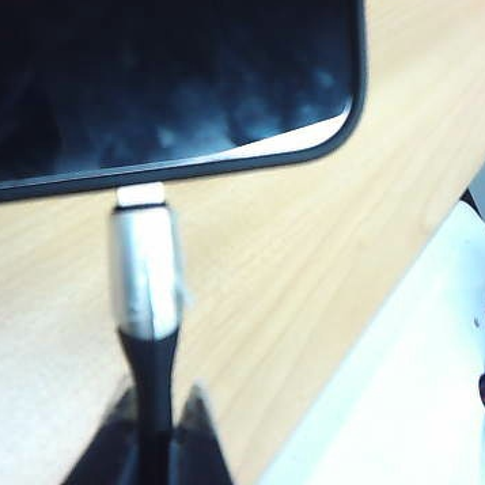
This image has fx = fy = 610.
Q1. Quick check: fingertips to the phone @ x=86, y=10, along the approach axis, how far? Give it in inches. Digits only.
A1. 0.6

